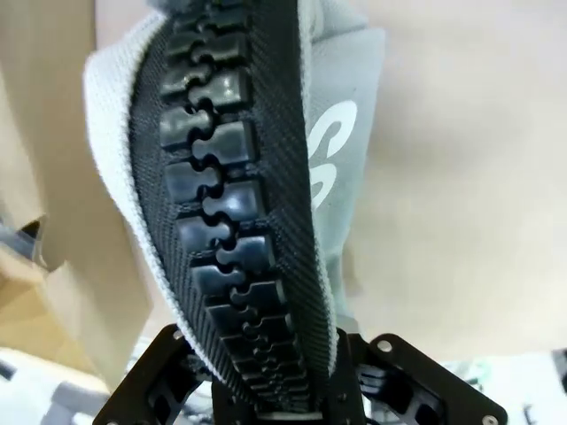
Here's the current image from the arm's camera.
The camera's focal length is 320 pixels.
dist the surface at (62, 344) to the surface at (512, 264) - 13.2in
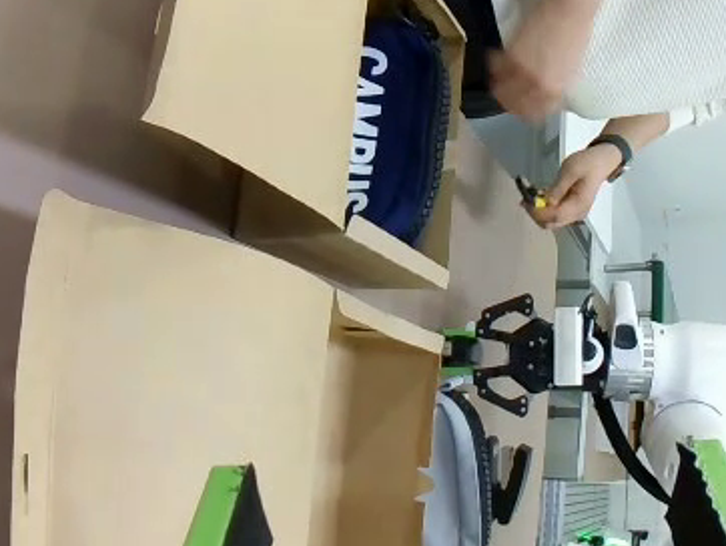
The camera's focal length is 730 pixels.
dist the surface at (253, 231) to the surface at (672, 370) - 18.6in
